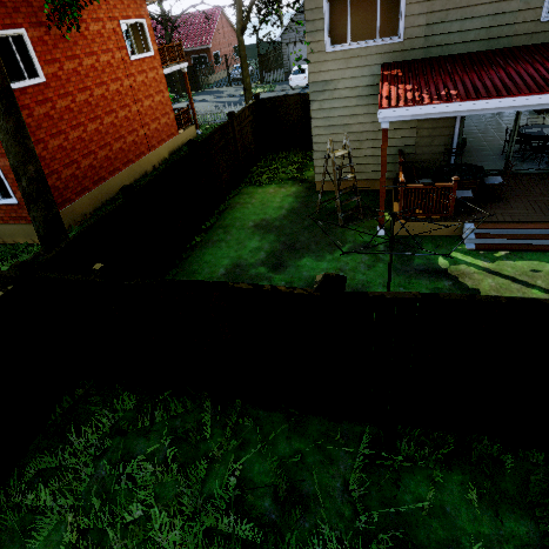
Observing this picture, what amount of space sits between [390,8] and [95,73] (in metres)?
10.4

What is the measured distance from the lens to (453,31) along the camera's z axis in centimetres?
956

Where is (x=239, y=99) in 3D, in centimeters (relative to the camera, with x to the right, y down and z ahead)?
(-308, -1496, 3176)

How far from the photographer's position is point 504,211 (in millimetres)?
9429

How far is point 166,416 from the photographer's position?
599 cm

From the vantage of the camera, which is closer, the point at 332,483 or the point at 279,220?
the point at 332,483

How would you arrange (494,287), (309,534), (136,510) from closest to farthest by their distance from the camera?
(309,534) < (136,510) < (494,287)

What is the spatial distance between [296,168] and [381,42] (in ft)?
18.4

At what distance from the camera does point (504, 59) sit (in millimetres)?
8992

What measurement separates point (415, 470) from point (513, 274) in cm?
500

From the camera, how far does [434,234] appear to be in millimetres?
9607

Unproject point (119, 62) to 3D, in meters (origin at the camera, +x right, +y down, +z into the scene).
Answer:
(-6.25, -8.50, 14.68)

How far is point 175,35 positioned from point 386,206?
42654 mm

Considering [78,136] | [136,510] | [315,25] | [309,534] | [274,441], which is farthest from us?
[78,136]

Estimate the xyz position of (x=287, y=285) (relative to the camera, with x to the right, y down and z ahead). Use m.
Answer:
(0.27, 0.23, 8.60)

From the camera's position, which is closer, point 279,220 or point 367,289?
point 367,289

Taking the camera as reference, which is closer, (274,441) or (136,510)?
(136,510)

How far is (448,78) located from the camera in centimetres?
869

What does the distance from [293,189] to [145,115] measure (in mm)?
8349

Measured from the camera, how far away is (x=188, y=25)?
42369mm

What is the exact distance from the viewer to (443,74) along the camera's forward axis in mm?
8863

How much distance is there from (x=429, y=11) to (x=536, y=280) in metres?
6.96

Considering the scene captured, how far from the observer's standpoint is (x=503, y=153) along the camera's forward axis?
41.0 feet
